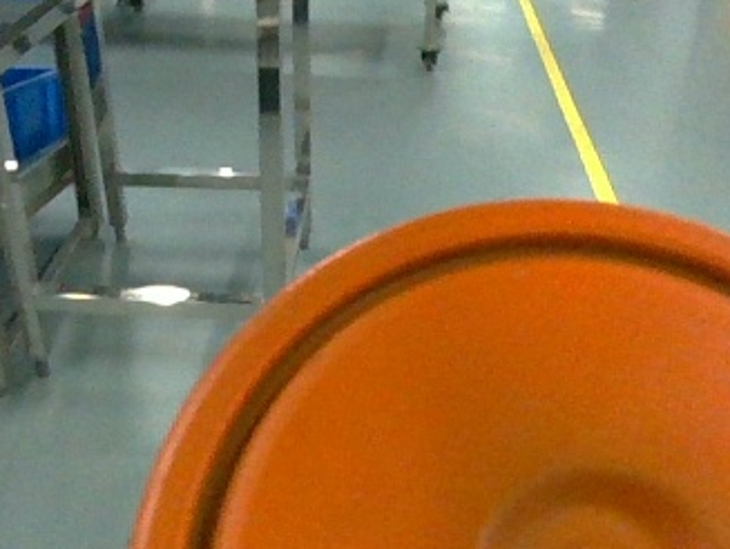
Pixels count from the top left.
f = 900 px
Check which of the spot at 603,235 and the spot at 16,326 is farther from the camera.
=> The spot at 16,326.
The spot at 248,420 — depth?
=> ~8.6 centimeters.
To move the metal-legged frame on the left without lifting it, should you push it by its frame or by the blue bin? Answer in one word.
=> Frame
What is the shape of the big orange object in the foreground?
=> It is round, with a raised rim around its edge.
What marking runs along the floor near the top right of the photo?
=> A straight yellow line
Let me know the depth of the orange cap at 588,545.
=> ~8.4 centimeters.
